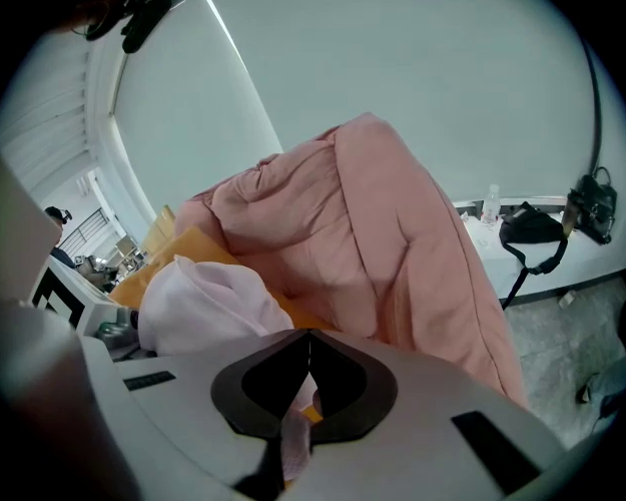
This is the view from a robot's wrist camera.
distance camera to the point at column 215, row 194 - 39 cm
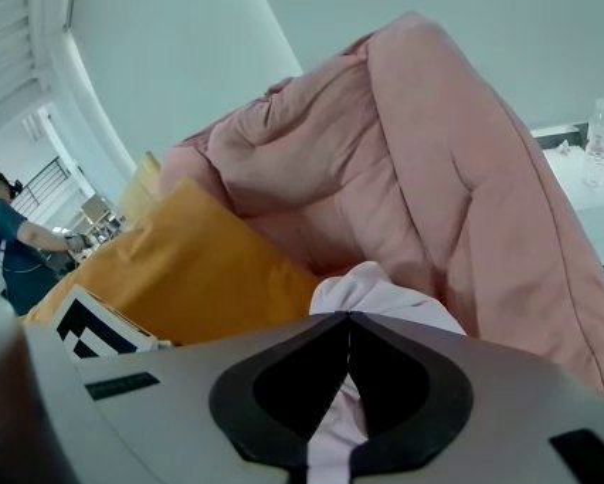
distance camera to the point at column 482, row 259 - 17 cm
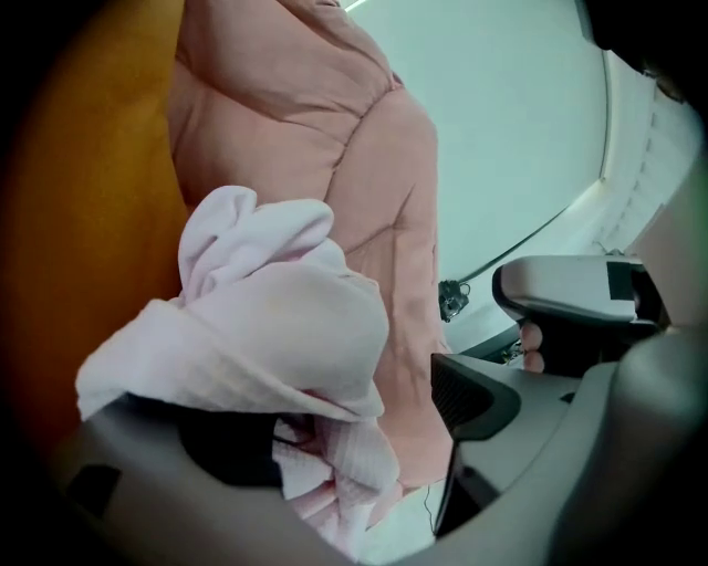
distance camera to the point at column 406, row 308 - 21 cm
